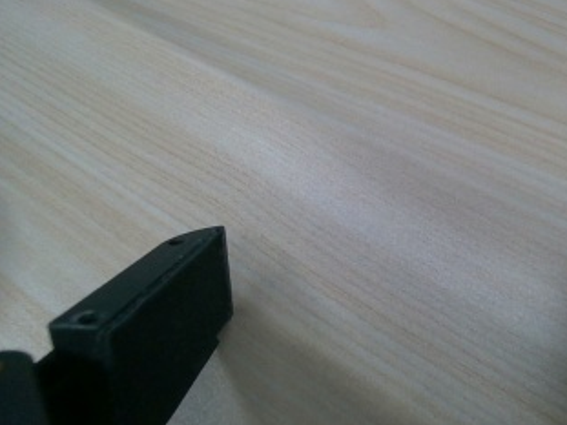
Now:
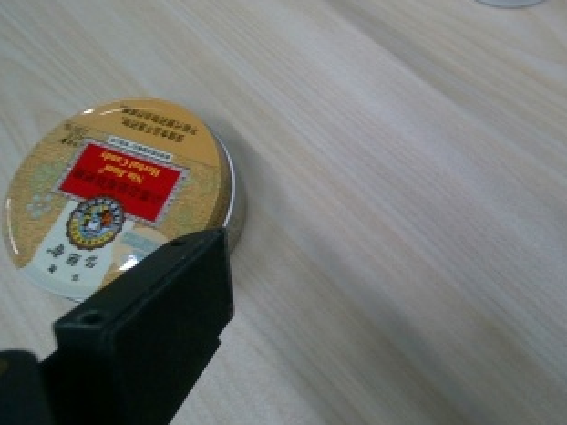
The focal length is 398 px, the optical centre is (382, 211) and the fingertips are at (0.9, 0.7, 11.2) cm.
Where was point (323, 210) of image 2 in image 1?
[73, 239]
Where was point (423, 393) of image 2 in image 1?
out of view
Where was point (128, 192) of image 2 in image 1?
out of view
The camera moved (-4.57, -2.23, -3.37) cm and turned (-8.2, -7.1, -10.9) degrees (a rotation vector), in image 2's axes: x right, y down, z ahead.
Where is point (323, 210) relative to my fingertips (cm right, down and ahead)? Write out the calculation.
Match in image 1: (73, 239)
Lens distortion: small
With the camera's turn undone = (73, 239) rotated by (8.2, 7.1, 10.9) degrees = (148, 132)
Shift in x = 148 - 323 = -175 px
Pixels from centre = 148 - 382 = -234 px
Depth = (focal length * move right - pixels from centre * move ahead) / shift = (398 * (-4.57) - (-234) * (-3.37)) / (-175) = (-1818.86 - 788.58) / (-175) = -2607.44 / (-175) = 14.9 cm
Right of the camera = (x - centre x) * depth / focal length = (323 - 382) * 14.9 / 398 = -2.2 cm
Down from the camera = (y - centre y) * depth / focal length = (210 - 211) * 14.9 / 398 = 0.0 cm
Offset = (right, down, depth) - fingertips = (-2.2, 0.0, 14.9) - (0.9, 0.7, 11.2) = (-3.1, -0.7, 3.7) cm
Is that point where the fingertips would close? no
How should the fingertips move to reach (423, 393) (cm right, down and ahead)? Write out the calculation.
Match in image 1: out of view, so can't triangulate
Estimated depth ≈ 12.5 cm
Right of the camera = (x - centre x) * depth / focal length = (423 - 382) * 12.5 / 398 = 1.3 cm
Down from the camera = (y - centre y) * depth / focal length = (393 - 211) * 12.5 / 398 = 5.7 cm
Offset = (right, down, depth) - fingertips = (1.3, 5.7, 12.5) - (0.9, 0.7, 11.2) = (0.4, 5.0, 1.3) cm
Is that point where the fingertips would close? no
